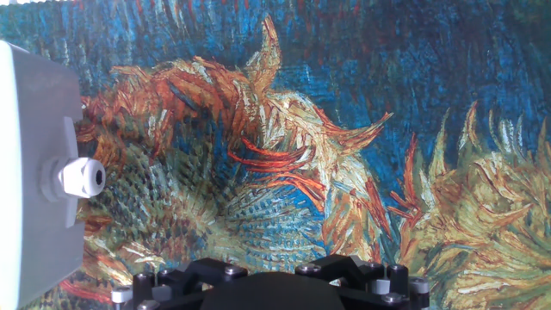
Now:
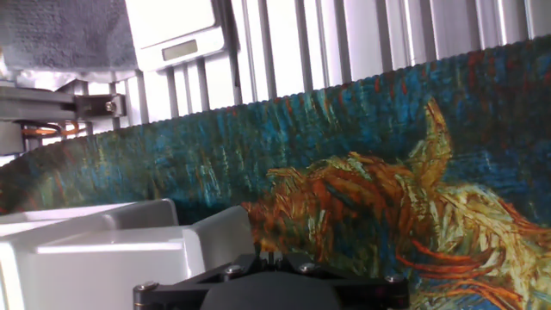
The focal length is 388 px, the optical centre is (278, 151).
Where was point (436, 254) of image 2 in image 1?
[261, 151]
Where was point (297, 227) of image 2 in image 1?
[137, 123]
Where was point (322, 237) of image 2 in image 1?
[161, 133]
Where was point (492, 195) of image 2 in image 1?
[309, 102]
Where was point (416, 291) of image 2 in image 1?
[242, 184]
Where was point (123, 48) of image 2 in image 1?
out of view
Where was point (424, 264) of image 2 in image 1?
[251, 160]
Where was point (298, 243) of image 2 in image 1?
[136, 137]
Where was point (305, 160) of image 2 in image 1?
[151, 60]
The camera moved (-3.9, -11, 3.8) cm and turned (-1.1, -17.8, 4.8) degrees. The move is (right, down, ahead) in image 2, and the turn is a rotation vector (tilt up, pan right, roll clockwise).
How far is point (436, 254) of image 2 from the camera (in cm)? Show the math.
Same point in image 1: (261, 151)
Lens distortion: small
With the camera's turn undone = (261, 151) rotated by (1.1, 17.8, -4.8) degrees = (384, 140)
Parallax in y = 140 - 254 = -114 px
Pixels from centre = 140 - 151 = -11 px
Depth = (focal length * move down - pixels from centre * move ahead) / parallax = (388 * (-11) - (-11) * 3.8) / (-114) = (-4268 - (-41.8)) / (-114) = -4226.2 / (-114) = 37.1 cm
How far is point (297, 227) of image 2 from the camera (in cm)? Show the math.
Same point in image 1: (137, 123)
Lens distortion: small
With the camera's turn undone = (137, 123) rotated by (1.1, 17.8, -4.8) degrees = (261, 124)
Parallax in y = 124 - 227 = -103 px
Pixels from centre = 124 - 151 = -27 px
Depth = (focal length * move down - pixels from centre * move ahead) / parallax = (388 * (-11) - (-27) * 3.8) / (-103) = (-4268 - (-102.6)) / (-103) = -4165.4 / (-103) = 40.4 cm
